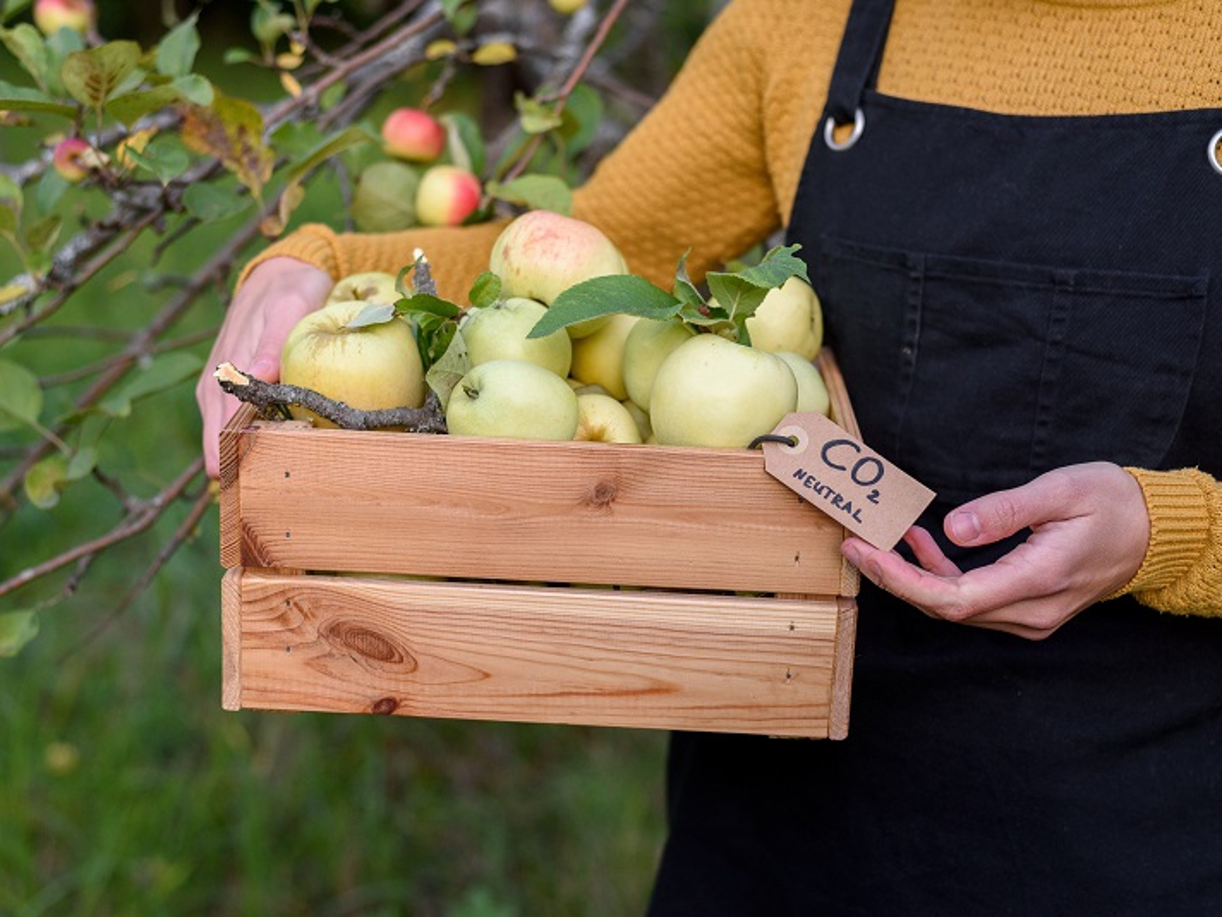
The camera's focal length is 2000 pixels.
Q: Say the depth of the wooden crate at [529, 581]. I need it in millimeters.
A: Roughly 1087 millimeters.
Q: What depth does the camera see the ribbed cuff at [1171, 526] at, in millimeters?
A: It's roughly 1080 millimeters from the lens.
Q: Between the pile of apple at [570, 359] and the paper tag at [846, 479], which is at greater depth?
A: It would be the pile of apple.
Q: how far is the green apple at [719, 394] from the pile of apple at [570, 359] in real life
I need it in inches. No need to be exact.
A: It's about 6 inches.
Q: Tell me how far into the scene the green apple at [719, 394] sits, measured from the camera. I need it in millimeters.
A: Around 1082 millimeters.
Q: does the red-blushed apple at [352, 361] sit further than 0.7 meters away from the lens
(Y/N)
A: Y.
